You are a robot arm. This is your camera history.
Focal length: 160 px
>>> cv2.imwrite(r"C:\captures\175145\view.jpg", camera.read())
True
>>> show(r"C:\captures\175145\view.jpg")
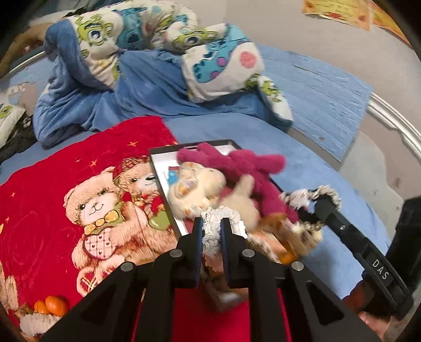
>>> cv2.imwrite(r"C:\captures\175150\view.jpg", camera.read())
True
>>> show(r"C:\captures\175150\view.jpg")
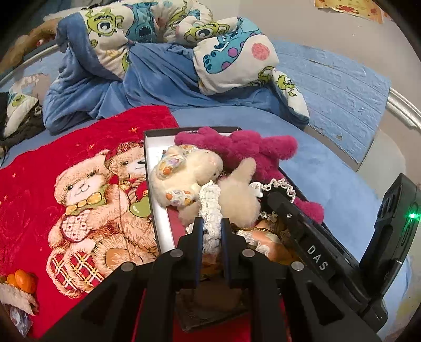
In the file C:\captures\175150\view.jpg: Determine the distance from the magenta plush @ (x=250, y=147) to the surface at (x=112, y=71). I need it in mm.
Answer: 589 mm.
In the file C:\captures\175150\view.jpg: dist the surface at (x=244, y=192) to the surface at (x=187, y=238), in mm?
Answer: 86 mm.
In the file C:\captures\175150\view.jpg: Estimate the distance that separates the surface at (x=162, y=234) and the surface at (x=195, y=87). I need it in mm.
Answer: 594 mm.
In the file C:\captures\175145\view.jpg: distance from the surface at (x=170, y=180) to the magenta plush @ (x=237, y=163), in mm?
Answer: 129 mm.
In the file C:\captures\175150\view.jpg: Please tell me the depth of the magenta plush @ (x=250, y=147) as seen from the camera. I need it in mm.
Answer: 208 mm.
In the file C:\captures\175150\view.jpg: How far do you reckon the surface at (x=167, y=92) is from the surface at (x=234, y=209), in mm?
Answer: 558 mm.
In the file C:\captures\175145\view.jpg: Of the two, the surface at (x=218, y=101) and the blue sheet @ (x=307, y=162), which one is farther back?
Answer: The surface at (x=218, y=101).
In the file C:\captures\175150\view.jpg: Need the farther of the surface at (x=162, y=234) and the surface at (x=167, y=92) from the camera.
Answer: The surface at (x=167, y=92).
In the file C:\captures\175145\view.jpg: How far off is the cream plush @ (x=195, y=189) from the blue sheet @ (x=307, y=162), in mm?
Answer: 408 mm.
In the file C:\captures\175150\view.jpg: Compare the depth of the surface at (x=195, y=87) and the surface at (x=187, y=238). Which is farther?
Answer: The surface at (x=195, y=87).
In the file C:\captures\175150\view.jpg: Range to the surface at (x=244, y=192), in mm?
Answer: 158 mm.
